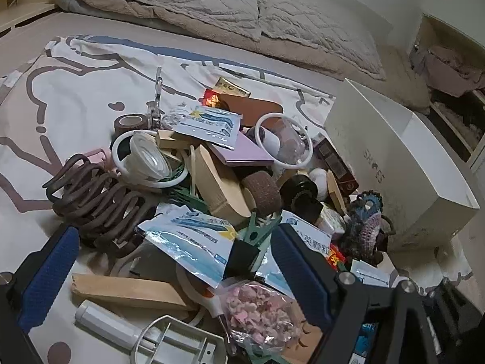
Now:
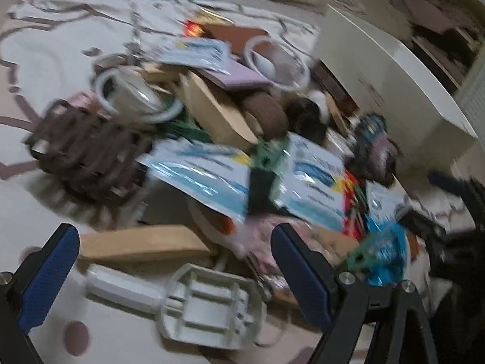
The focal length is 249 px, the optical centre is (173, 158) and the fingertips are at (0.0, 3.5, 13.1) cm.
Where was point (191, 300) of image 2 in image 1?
[162, 344]
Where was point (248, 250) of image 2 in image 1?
[224, 309]
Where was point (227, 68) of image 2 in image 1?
[233, 143]
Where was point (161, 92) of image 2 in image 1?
[171, 158]
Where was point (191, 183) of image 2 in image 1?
[179, 250]
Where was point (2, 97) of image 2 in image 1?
[28, 134]
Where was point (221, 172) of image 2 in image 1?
[206, 244]
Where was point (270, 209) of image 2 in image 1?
[250, 278]
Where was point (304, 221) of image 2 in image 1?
[279, 292]
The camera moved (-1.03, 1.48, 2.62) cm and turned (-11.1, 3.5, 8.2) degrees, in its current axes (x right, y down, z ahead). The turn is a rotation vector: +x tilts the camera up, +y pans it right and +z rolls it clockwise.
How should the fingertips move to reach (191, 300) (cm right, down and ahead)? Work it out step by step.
Match in image 1: (162, 344)
Lens distortion: too large to triangulate
Estimated depth ≈ 12.9 cm
Right of the camera ≈ 1.1 cm
Down from the camera ≈ 8.4 cm
Offset = (right, down, depth) - fingertips = (1.1, 8.4, 12.9) - (0.0, 3.5, 13.1) = (1.1, 4.9, -0.2) cm
If I closed now, would that point be between the fingertips? no
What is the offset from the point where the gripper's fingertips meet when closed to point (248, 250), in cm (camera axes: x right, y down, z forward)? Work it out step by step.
Match in image 1: (224, 309)
Lens distortion: too large to triangulate
Estimated depth ≈ 14.0 cm
Right of the camera ≈ 4.6 cm
Down from the camera ≈ 5.7 cm
Offset = (right, down, depth) - fingertips = (4.6, 5.7, 14.0) - (0.0, 3.5, 13.1) = (4.6, 2.2, 0.9) cm
If I closed now, would that point be between the fingertips? no
